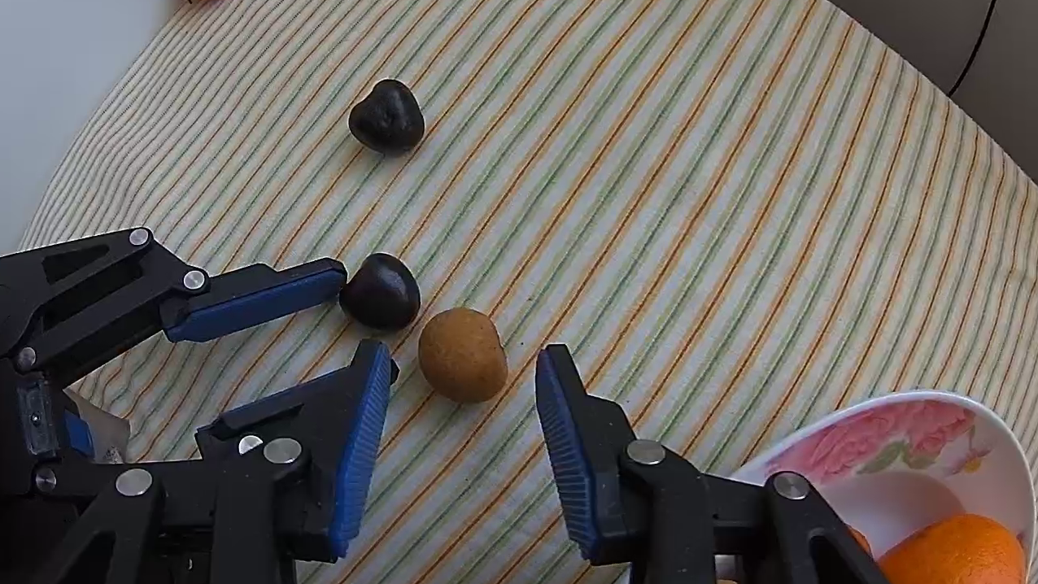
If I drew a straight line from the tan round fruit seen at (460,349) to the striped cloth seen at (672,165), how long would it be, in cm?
They're about 8.7 cm apart.
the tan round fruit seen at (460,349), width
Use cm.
Maybe 2.3 cm.
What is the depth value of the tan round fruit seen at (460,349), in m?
Depth: 0.131 m.
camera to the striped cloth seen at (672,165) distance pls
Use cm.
14.9 cm.
